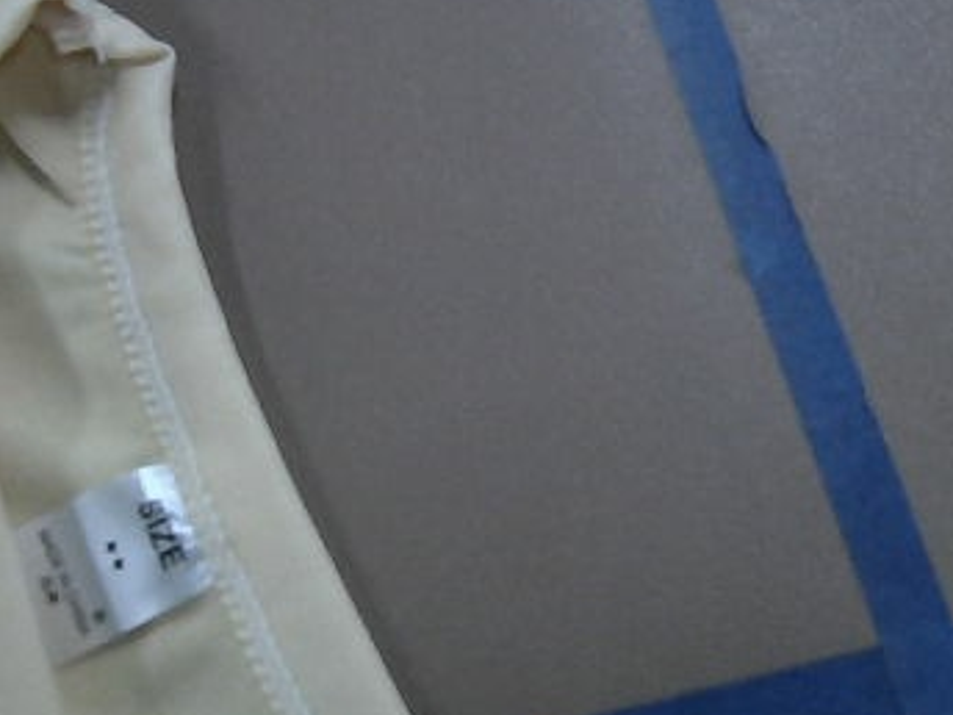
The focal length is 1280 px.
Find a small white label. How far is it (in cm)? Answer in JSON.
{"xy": [112, 561], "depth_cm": 18.3}
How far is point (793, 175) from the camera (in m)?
0.189
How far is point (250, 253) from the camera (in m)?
0.196
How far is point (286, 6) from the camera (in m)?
0.208
